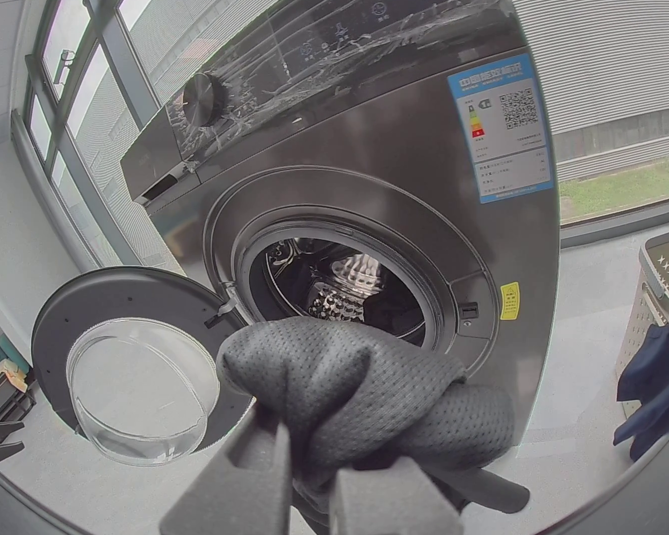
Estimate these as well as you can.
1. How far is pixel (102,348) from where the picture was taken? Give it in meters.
0.334 m
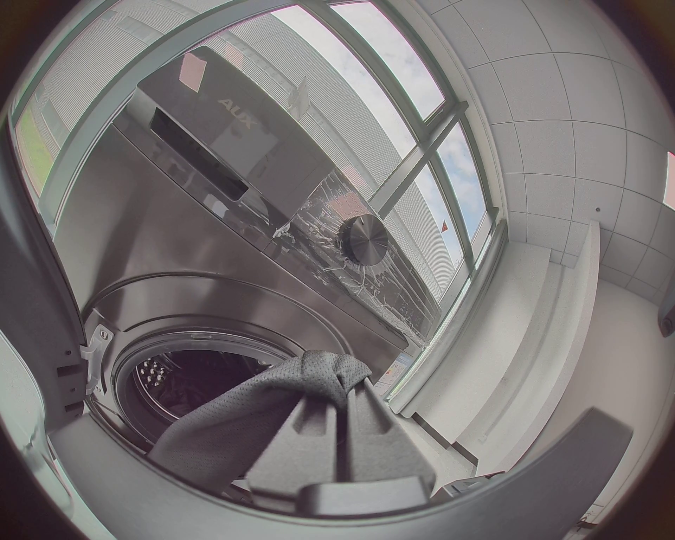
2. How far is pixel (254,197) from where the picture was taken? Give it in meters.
0.143 m
